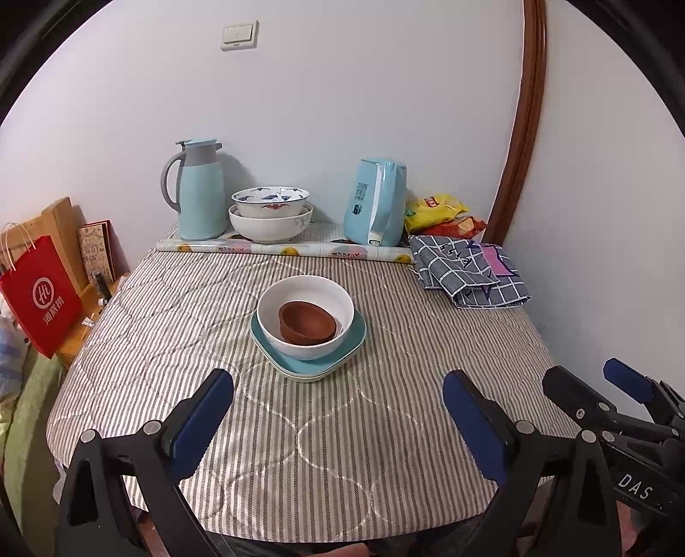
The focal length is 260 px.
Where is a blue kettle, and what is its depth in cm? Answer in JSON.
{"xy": [379, 202], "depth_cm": 48.7}
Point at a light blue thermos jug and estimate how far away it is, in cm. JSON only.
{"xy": [200, 191], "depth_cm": 49.5}
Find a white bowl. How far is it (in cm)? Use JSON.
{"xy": [305, 347], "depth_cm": 28.5}
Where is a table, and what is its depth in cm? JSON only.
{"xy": [342, 471], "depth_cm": 24.2}
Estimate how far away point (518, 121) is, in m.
0.509
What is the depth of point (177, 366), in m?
0.312
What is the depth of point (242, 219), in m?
0.494
